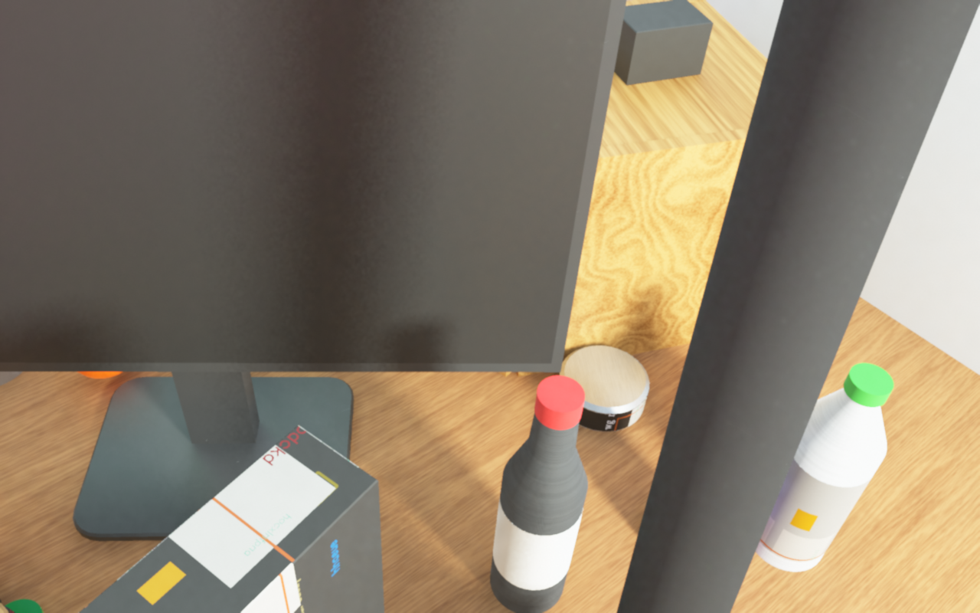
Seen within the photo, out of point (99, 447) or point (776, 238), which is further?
point (99, 447)

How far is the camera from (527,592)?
0.659 meters

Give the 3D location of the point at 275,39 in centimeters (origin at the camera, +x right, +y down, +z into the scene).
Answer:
(-12.2, -15.2, 49.9)

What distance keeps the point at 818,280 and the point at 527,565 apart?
15.84 inches

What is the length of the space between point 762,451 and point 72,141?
0.442m

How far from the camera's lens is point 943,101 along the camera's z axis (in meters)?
0.815

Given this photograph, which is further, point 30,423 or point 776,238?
point 30,423

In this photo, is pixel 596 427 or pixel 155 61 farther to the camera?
pixel 596 427

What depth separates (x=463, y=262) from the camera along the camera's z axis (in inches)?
24.57

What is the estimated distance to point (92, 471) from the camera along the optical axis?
0.741m

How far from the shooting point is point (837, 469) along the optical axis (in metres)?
0.629

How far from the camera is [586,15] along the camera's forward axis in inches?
19.64

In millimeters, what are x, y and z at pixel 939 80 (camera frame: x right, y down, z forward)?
(130, -65, 254)

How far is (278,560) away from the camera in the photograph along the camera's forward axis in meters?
0.399

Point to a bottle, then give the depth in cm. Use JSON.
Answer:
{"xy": [828, 470], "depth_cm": 63.3}

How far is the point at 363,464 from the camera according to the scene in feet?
2.542

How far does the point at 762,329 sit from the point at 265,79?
340mm

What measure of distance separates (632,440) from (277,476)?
0.450m

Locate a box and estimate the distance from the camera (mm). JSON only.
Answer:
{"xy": [661, 41], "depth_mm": 764}
